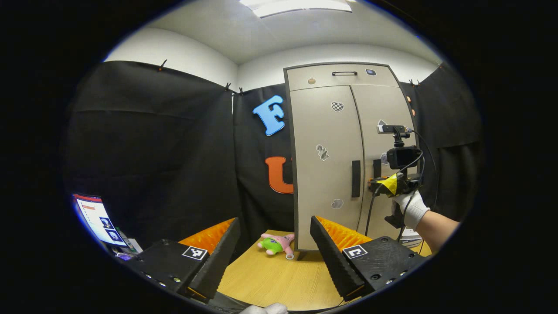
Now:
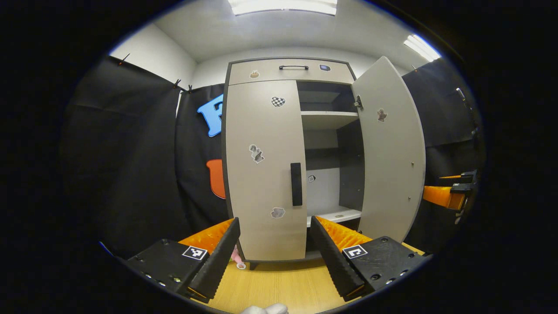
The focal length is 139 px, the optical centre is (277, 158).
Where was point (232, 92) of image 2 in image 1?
[294, 98]
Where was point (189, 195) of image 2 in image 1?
[247, 190]
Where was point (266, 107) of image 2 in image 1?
[327, 111]
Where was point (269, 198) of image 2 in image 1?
[331, 191]
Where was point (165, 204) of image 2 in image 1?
[223, 197]
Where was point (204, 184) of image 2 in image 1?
[262, 179]
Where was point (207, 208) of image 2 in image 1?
[263, 201]
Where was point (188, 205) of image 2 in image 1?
[244, 199]
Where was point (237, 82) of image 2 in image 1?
[297, 88]
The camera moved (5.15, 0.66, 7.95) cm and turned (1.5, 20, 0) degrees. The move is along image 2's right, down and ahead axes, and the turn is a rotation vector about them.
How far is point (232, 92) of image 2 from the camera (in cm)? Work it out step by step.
Same point in image 1: (294, 98)
Lens distortion: too large to triangulate
Depth by eye ≈ 42.2 cm
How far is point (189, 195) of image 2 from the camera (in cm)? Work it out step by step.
Same point in image 1: (247, 190)
Lens distortion: too large to triangulate
Depth by eye ≈ 85.0 cm
